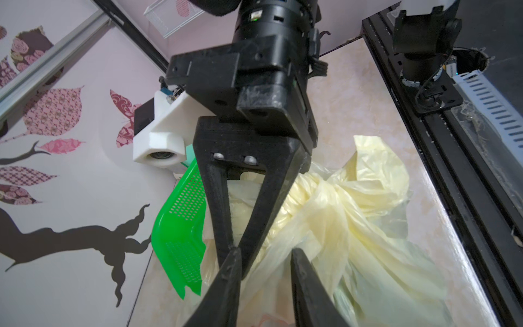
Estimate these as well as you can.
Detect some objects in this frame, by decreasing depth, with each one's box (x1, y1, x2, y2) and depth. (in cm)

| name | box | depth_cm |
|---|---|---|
| clear plastic container | [144, 0, 204, 38] | 61.4 |
| green plastic basket | [151, 160, 206, 299] | 44.9 |

